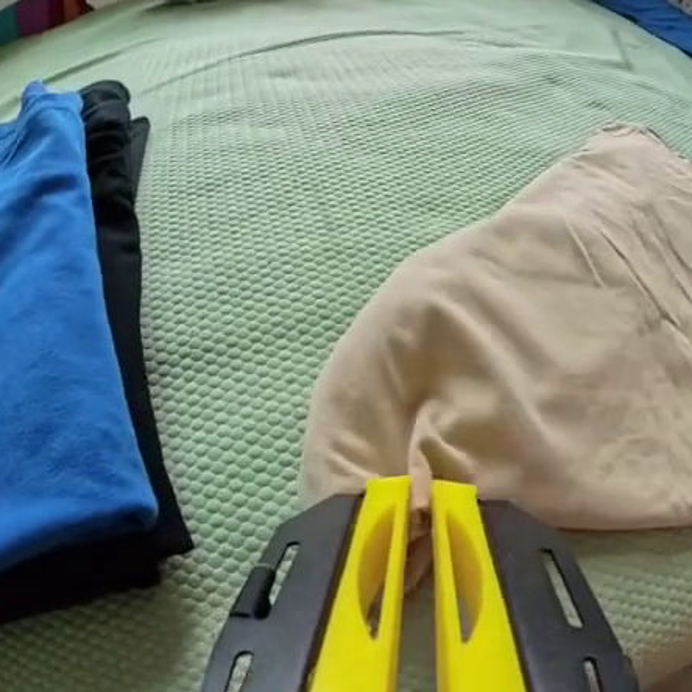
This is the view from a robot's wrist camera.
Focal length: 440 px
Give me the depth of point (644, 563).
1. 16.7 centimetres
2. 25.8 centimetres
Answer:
1
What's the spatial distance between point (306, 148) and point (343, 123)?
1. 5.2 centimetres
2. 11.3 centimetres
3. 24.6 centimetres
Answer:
1
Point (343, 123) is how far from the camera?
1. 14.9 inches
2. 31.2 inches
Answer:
1
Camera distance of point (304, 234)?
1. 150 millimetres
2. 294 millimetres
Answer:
2
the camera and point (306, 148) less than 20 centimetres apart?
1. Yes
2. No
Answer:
2
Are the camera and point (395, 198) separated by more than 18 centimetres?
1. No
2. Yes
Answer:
2
